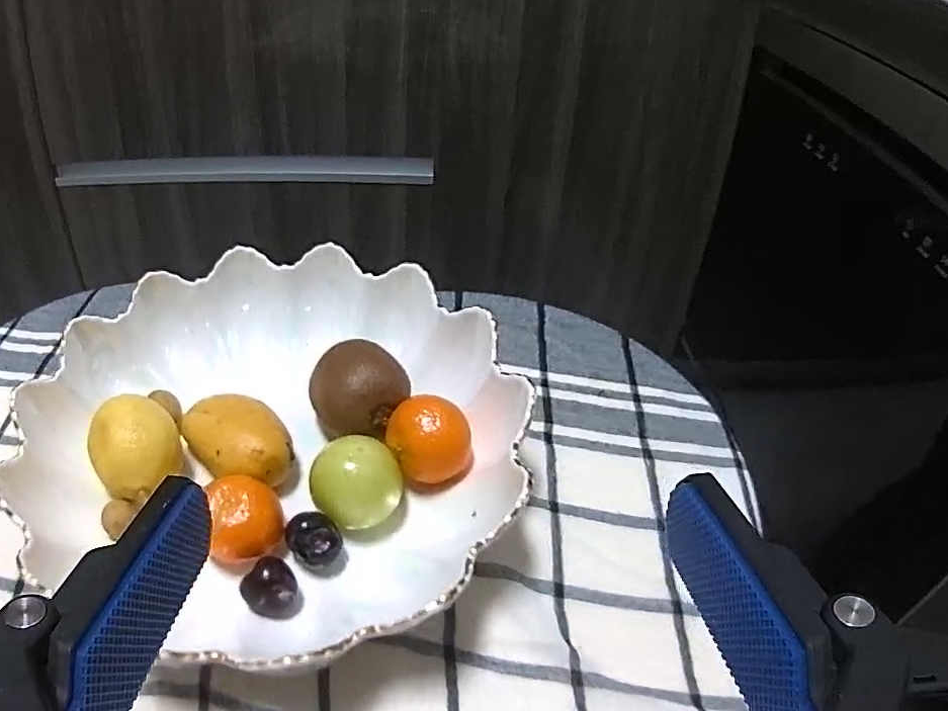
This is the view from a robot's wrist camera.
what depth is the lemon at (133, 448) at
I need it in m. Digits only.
0.290
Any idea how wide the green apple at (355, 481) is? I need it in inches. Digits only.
1.9
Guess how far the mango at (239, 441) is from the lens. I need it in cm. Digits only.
31.5
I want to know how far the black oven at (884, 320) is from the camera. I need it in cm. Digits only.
45.3
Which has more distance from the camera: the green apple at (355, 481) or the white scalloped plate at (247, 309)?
white scalloped plate
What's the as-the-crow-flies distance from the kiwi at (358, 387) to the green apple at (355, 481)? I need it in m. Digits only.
0.059
